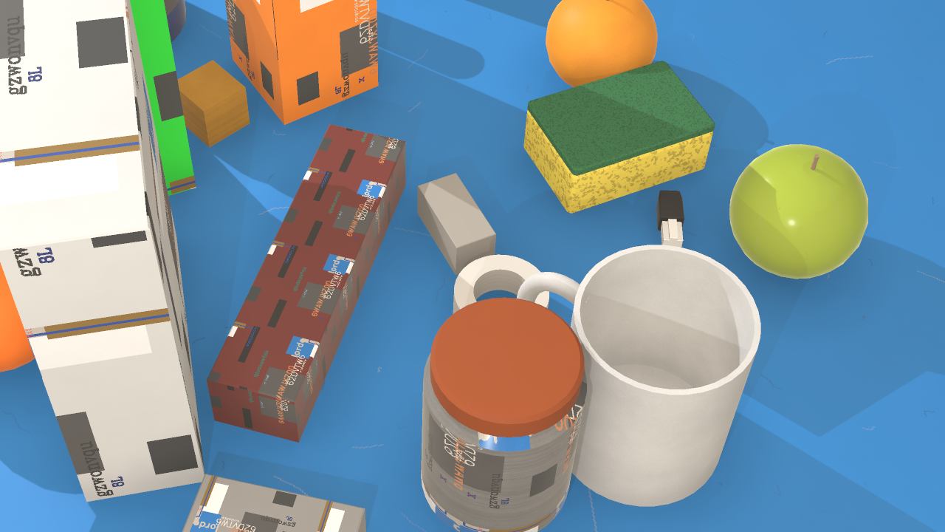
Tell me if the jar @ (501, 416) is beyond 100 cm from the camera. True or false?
false
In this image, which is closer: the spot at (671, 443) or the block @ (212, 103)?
the spot at (671, 443)
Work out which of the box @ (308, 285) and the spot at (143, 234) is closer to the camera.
the spot at (143, 234)
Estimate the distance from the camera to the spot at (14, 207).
~55.4 cm
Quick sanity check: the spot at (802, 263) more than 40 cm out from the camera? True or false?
true
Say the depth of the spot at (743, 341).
~67.7 cm
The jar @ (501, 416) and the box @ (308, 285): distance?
~17.7 cm
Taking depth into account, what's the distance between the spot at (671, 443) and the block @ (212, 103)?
~36.1 cm
